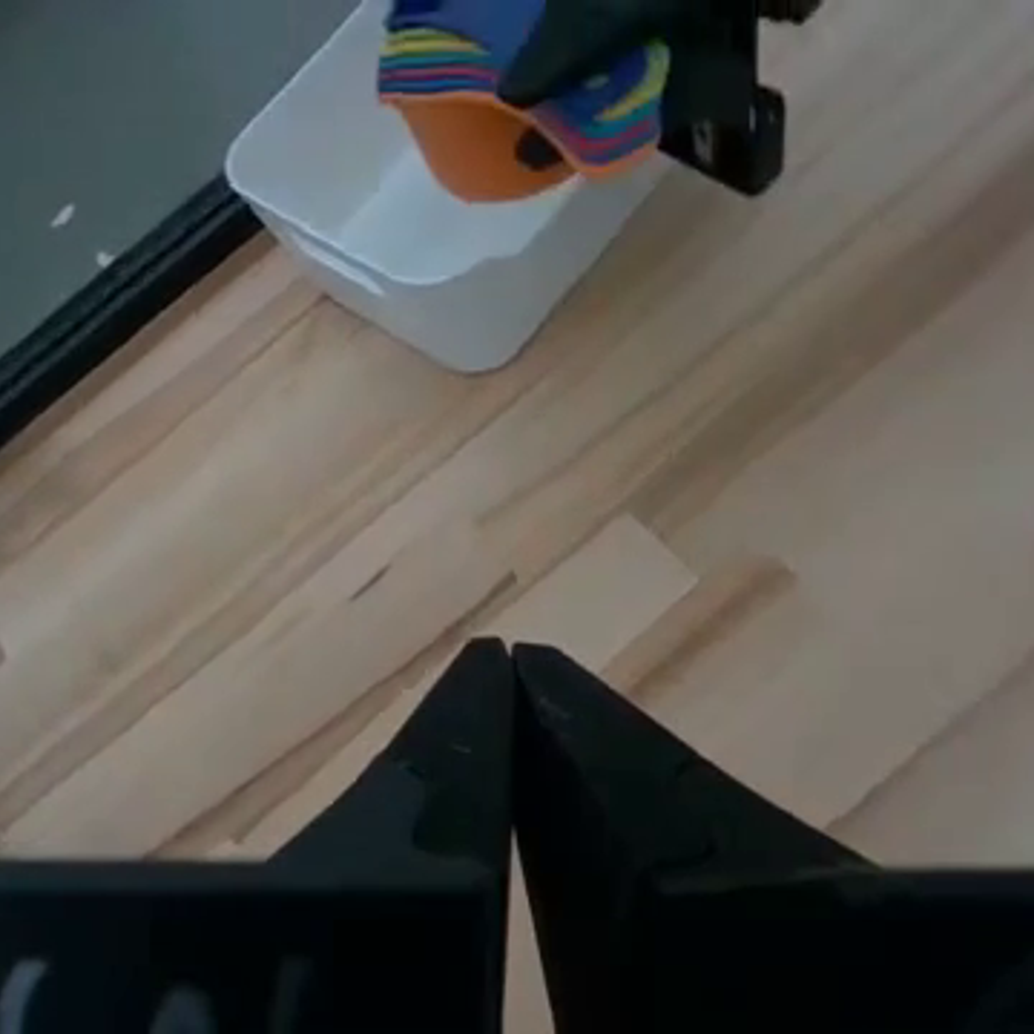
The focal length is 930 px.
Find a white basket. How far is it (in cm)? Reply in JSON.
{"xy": [472, 268], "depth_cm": 35.5}
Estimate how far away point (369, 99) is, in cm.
44.9
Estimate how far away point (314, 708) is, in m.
0.38
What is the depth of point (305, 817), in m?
0.36
